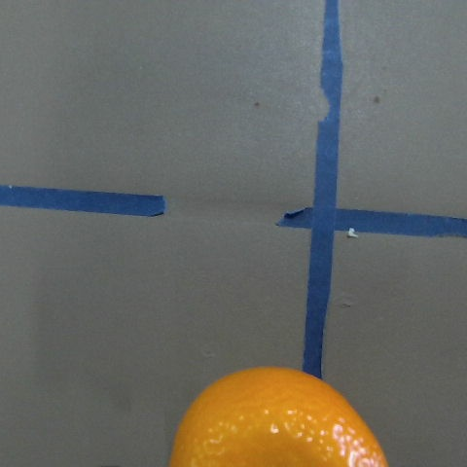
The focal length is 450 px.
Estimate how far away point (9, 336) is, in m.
0.20
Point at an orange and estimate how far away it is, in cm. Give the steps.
Location: (260, 417)
Opposite edges: (184, 416), (359, 416)
Span in pixels = 359 - 184 = 175 px
Physical span ≈ 6.6 cm
Depth = focal length × physical span / span in pixels = 450 × 6.6 / 175 = 17.0 cm
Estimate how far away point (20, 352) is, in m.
0.20
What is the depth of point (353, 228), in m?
0.20
